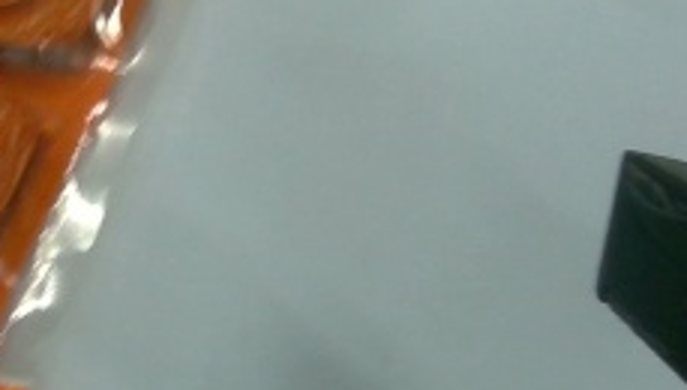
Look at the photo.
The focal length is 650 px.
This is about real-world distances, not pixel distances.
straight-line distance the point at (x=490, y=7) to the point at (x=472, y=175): 2.6 inches
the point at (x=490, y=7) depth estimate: 8.8 inches
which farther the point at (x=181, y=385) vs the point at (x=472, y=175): the point at (x=472, y=175)
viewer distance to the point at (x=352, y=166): 7.5 inches
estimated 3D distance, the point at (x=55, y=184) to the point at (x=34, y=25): 1.9 inches
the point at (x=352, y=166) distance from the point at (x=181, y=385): 3.0 inches
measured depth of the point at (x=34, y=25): 6.9 inches
